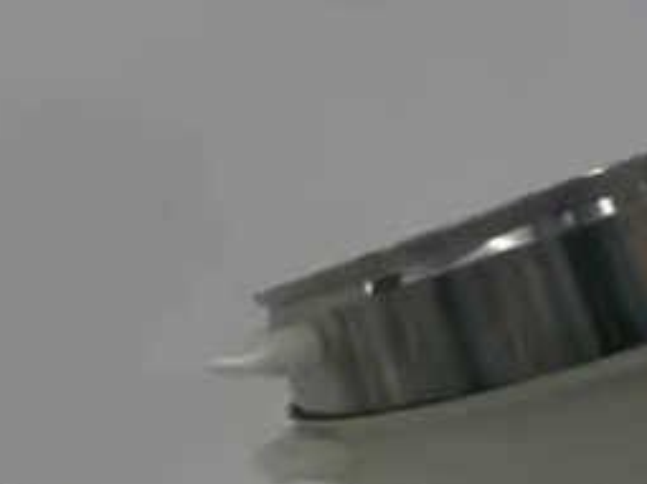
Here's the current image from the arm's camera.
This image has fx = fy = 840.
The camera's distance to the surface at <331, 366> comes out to forty centimetres.
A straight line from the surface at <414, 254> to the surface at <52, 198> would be thirty-nine centimetres long.
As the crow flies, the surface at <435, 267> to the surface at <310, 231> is thirty-nine centimetres.
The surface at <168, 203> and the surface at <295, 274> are thirteen centimetres apart.
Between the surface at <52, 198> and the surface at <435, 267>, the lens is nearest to the surface at <435, 267>.
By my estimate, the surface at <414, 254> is thirty-eight centimetres from the camera.
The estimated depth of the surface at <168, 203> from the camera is seventy-one centimetres.
